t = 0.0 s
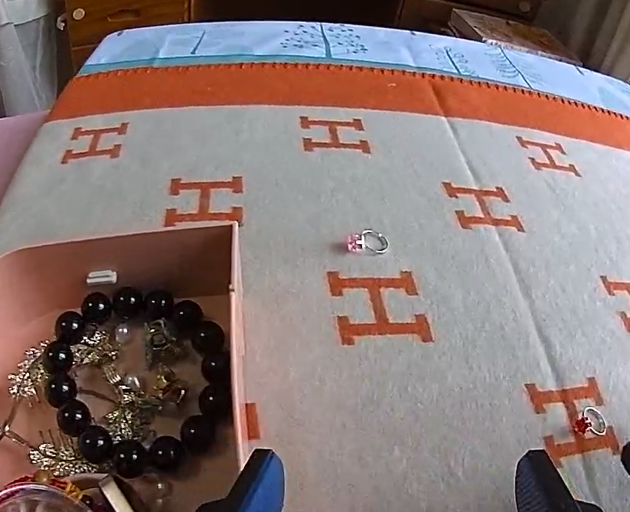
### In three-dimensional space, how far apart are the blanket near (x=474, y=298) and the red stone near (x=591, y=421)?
Straight line: 90 millimeters.

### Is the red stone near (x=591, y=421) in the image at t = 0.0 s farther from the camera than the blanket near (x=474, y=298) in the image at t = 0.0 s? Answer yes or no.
no

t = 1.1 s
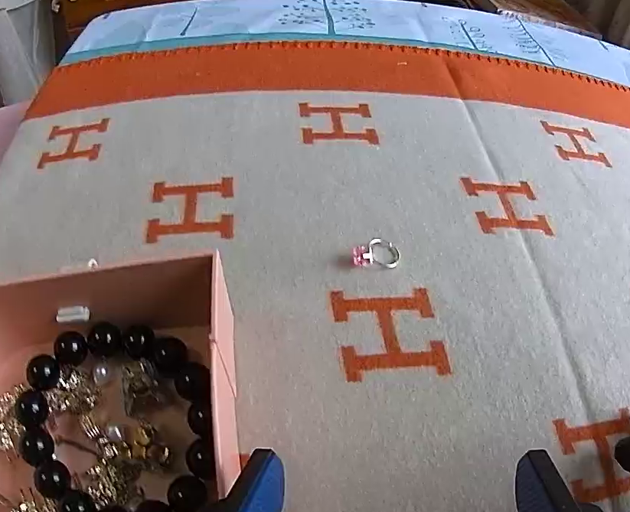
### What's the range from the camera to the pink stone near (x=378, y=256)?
Maybe 225 millimeters.

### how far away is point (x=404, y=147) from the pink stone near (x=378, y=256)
Straight line: 88 millimeters.

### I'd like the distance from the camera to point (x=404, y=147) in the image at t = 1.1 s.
Close to 278 millimeters.

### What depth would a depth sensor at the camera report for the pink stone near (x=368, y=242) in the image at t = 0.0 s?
It's roughly 260 millimeters from the lens.

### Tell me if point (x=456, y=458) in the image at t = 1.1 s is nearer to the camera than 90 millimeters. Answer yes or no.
no

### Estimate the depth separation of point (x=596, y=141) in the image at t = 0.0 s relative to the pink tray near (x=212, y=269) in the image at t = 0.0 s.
168 millimeters.

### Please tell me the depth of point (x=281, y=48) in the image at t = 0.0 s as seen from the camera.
427 millimeters or so.

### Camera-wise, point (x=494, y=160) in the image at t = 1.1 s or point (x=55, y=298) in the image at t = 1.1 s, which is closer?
I'd say point (x=55, y=298) in the image at t = 1.1 s.

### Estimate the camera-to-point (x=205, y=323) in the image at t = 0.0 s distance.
It's 203 millimeters away.

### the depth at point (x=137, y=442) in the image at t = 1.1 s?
Looks like 157 millimeters.

